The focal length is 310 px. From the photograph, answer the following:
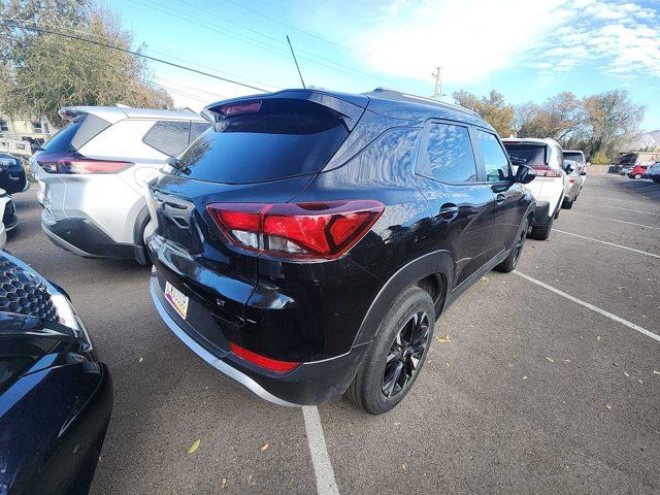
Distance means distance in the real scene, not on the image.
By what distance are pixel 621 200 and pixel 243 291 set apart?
21153 mm

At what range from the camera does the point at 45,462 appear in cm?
106

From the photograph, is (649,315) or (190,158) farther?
(649,315)

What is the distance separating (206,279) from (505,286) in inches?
160

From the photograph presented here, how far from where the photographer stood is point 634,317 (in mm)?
3576

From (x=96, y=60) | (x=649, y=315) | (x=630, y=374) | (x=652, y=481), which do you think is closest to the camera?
(x=652, y=481)

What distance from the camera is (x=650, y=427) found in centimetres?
211

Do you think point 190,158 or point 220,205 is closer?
point 220,205

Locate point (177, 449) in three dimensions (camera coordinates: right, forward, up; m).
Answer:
(-0.87, 1.80, -1.16)

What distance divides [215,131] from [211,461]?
6.59 ft

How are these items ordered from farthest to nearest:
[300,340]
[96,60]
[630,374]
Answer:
[96,60], [630,374], [300,340]

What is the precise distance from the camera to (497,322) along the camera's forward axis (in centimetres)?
333

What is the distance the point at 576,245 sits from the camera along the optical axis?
255 inches

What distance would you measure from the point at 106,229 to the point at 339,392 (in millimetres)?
3026

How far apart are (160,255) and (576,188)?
14402mm

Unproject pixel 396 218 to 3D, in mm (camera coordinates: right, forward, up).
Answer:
(342, 1607, 151)

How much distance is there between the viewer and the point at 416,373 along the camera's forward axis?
2.23m

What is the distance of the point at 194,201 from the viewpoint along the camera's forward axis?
160 centimetres

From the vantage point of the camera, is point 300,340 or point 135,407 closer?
point 300,340

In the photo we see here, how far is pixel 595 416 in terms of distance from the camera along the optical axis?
2.17 m

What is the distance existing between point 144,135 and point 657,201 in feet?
75.0

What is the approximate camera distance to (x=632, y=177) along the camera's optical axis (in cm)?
3491

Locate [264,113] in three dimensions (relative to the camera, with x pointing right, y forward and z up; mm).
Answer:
(-381, 1819, 777)
